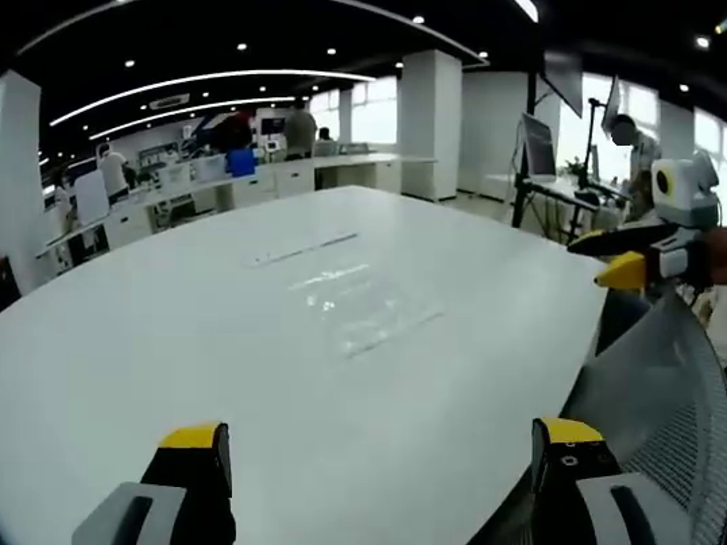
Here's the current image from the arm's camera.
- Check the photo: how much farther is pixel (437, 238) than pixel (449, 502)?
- 0.54 m.
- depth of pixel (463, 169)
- 4.84 m.
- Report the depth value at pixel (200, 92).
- 4.30 m.
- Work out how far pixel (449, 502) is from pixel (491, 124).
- 5.28 m.
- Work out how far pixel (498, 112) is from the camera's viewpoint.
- 3.96 m.
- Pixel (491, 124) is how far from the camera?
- 4.13 m.
